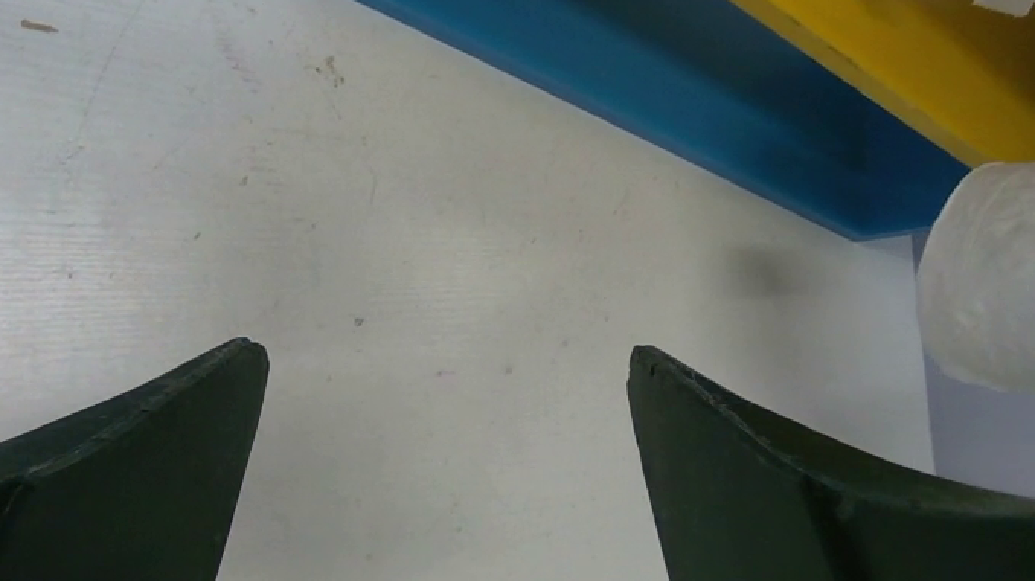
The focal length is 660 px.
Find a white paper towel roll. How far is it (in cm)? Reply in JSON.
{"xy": [1018, 256], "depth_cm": 27.9}
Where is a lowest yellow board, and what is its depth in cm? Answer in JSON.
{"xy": [947, 60], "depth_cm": 38.3}
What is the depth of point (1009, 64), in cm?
43.1
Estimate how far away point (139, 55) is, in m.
0.288
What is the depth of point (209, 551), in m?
0.120
